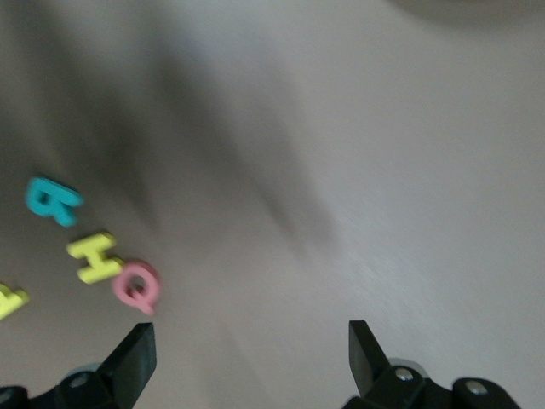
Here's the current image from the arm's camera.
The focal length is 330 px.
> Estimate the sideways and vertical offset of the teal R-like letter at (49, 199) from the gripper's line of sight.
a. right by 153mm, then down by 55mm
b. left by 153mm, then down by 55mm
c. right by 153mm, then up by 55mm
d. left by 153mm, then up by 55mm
d
